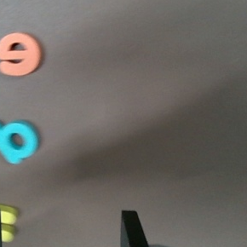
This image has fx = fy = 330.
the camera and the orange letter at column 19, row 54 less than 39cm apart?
yes
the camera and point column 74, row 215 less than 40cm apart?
yes
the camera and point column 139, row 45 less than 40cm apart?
yes
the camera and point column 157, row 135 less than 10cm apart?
no
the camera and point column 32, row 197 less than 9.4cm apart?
no
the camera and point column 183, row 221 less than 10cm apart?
no
